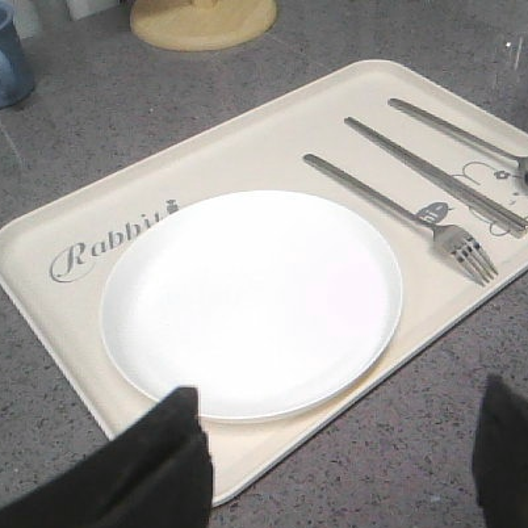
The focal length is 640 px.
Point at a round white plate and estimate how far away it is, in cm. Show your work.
Location: (259, 298)
Endpoints: (101, 306), (401, 306)
Span in pixels = 401 − 101 = 300 px
Physical span ≈ 18.1 cm
Depth = focal length × physical span / span in pixels = 640 × 18.1 / 300 = 38.6 cm
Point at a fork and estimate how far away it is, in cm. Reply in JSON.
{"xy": [455, 242], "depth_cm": 42.5}
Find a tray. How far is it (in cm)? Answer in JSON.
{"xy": [51, 256], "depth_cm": 44.4}
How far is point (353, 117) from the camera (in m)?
0.549
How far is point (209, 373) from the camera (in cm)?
37.5
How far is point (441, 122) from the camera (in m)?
0.536
